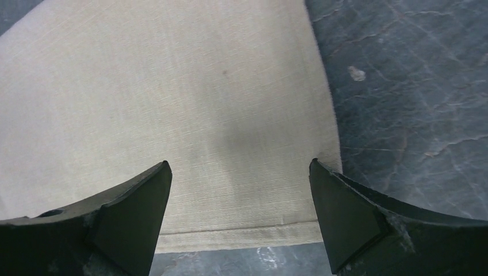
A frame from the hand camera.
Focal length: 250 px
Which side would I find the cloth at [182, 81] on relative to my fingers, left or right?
left
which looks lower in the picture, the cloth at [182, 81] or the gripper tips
the gripper tips
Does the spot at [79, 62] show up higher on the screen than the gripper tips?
yes
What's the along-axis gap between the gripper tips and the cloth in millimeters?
72mm
